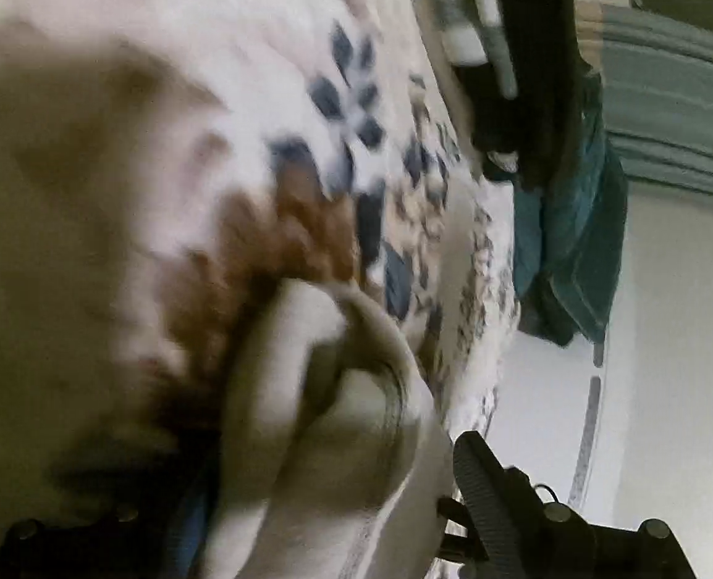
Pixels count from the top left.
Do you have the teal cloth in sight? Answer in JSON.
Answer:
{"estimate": true}
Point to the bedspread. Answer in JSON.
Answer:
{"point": [310, 40]}
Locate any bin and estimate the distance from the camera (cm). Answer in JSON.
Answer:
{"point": null, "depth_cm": null}
